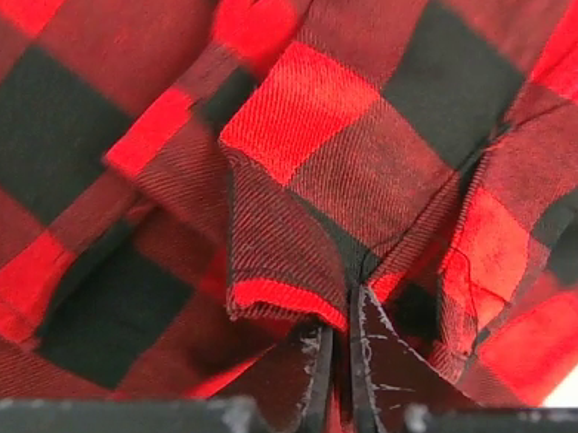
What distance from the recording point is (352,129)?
0.497 ft

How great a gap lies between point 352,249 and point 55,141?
8.7 centimetres

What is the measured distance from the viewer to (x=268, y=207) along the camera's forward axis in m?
0.142

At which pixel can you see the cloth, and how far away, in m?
[317, 172], 0.149 m

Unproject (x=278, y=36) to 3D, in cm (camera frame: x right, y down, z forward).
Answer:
(-0.2, -4.7, 15.1)

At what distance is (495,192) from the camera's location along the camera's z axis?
16.1 centimetres

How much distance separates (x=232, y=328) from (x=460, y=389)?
0.083m

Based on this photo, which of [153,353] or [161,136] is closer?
[161,136]

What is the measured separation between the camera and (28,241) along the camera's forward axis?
154mm

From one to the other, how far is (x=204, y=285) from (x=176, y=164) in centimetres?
4.4

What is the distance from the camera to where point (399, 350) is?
97 mm

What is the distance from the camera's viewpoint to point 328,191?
150 mm

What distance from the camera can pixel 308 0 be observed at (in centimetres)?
15.3

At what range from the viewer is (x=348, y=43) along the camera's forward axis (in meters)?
0.152

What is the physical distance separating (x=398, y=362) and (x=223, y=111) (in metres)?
0.083

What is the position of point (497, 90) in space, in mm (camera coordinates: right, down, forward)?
(61, -37, 163)
